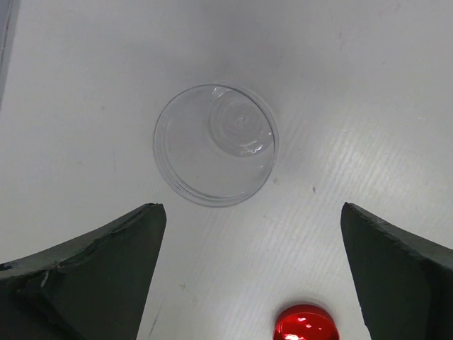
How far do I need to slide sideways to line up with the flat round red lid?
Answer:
Right: 5 cm
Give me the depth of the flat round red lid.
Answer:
About 30 cm
